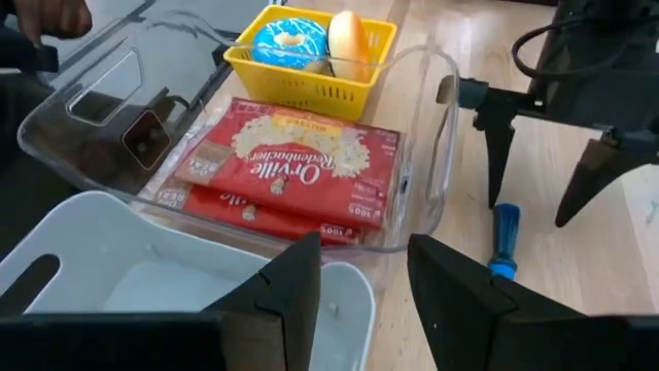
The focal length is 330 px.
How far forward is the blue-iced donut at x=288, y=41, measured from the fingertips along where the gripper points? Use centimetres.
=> 26.0cm
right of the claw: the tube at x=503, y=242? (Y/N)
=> Y
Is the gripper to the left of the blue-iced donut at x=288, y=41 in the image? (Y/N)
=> N
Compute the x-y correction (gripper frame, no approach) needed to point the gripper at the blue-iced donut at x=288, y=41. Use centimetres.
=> left by 5.3cm and up by 7.4cm
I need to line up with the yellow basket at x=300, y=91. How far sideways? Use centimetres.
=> left by 4.0cm
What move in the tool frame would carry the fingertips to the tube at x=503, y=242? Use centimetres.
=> right by 12.2cm, down by 7.4cm and forward by 12.8cm
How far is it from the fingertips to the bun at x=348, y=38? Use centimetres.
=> 25.3cm
